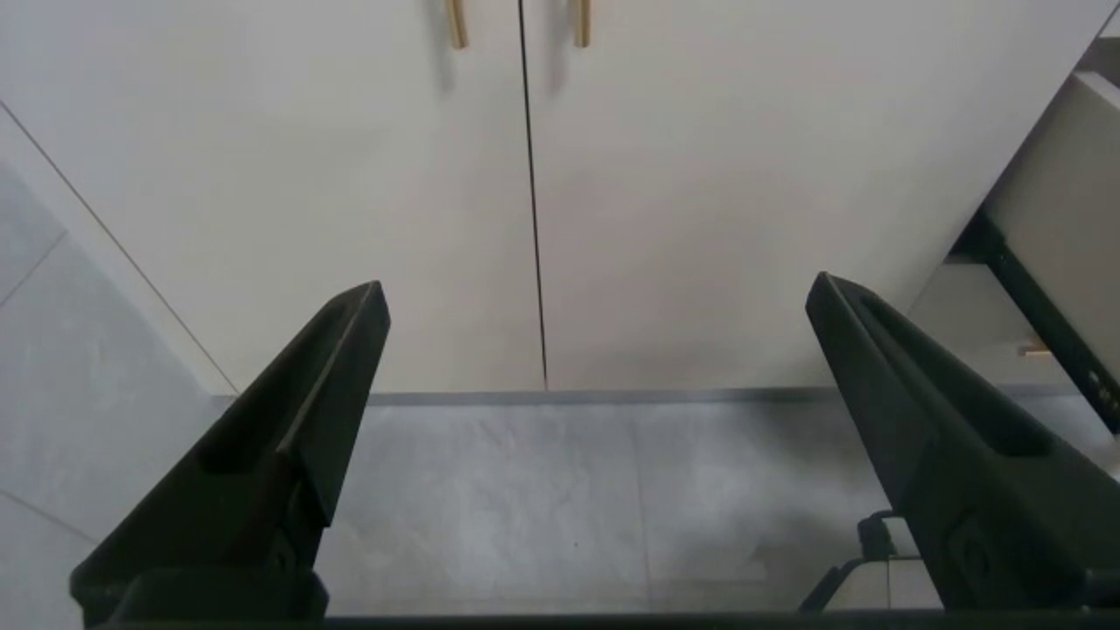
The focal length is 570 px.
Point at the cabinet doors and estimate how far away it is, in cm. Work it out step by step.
Pixel: (525, 210)
Edges: (79, 196), (531, 196)
Size in the image = 531 - 79 = 452 px
True size ≈ 37.6 cm
Depth = focal length * true size / size in the image = 570 * 37.6 / 452 = 47.4 cm
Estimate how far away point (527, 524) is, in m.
0.70
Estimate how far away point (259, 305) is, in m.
0.57
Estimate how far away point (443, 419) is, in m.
0.80
